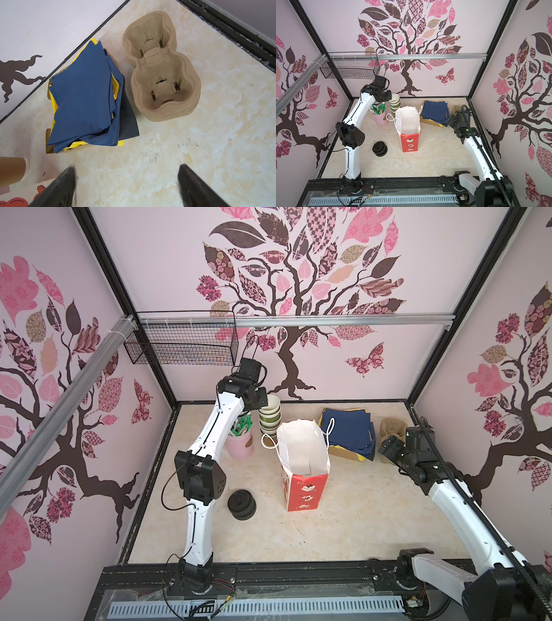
Prompt: which of point (65, 37) and point (80, 97) does the camera see from farther away
(1) point (80, 97)
(2) point (65, 37)
Response: (2)

Prompt: I need to know which is nearer the camera, point (42, 80) or the navy napkins at pixel (83, 94).
(1) the navy napkins at pixel (83, 94)
(2) point (42, 80)
Response: (1)

Prompt: Distance between point (12, 96) and the navy napkins at pixel (83, 94) please
(1) 22.9 cm
(2) 41.4 cm
Response: (2)

Prompt: Is point (88, 12) nearer the camera than point (202, 11) is?
(1) No
(2) Yes
Response: (1)

Prompt: the camera and point (96, 51) less than 65 cm apart?
(1) No
(2) Yes
Response: (2)

Prompt: Is point (12, 96) more distant from the camera than 29 cm?
(1) Yes
(2) No
Response: (1)

Prompt: How distant is point (88, 12) from point (202, 11)?
(1) 35.3 cm
(2) 11.5 cm
(3) 20.1 cm
(4) 61.9 cm
Response: (1)

